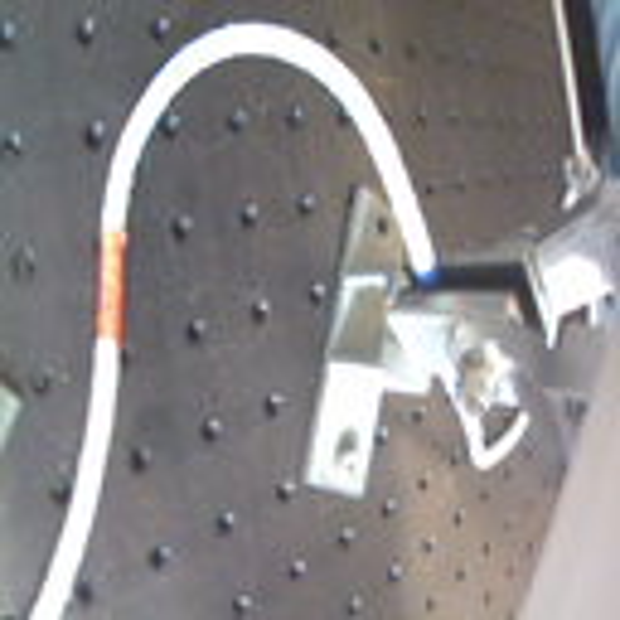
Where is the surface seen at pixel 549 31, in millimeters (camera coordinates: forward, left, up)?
(322, -177, 151)

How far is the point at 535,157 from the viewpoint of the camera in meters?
0.298

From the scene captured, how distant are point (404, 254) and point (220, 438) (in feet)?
0.333

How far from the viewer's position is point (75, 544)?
0.126 metres

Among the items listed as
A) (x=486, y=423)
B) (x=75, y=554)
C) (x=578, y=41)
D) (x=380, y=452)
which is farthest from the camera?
(x=578, y=41)

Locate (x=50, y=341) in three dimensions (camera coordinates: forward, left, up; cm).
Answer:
(13.2, 7.2, -0.7)

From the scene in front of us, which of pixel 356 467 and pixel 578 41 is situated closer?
pixel 356 467

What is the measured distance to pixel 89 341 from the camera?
0.139 m

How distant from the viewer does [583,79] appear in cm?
34.8

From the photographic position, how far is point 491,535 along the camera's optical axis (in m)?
0.264

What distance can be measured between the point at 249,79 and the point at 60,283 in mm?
84

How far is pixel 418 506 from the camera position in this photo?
0.225 meters

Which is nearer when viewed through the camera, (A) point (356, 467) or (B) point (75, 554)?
(B) point (75, 554)

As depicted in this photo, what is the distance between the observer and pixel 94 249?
0.459 ft

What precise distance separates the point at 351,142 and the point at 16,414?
5.66 inches

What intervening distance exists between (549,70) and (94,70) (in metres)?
0.306

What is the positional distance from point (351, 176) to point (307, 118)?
26 millimetres

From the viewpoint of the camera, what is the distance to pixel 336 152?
0.196m

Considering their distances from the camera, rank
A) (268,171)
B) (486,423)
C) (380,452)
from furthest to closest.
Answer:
(486,423), (380,452), (268,171)

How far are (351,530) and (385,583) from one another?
3.1 centimetres

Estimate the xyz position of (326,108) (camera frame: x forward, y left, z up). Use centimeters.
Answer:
(19.4, -0.8, 5.9)

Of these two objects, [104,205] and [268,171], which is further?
[268,171]

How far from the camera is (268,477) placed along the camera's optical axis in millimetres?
176
